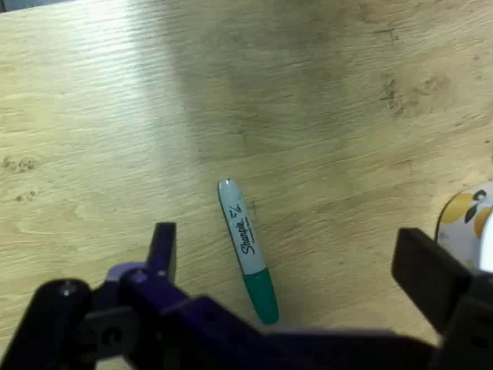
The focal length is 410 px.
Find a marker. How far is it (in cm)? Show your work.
Pixel: (255, 274)
Opposite edges: (225, 180), (271, 323)
Span in the image = √((271 − 225)² + (323 − 180)²) = 150 px
Actual span ≈ 13.8 cm
Depth = focal length × actual span ÷ span in the image = 410 × 13.8 ÷ 150 = 37.7 cm
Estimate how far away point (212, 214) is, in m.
0.36
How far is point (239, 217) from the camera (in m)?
0.35
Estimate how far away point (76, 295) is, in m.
0.10
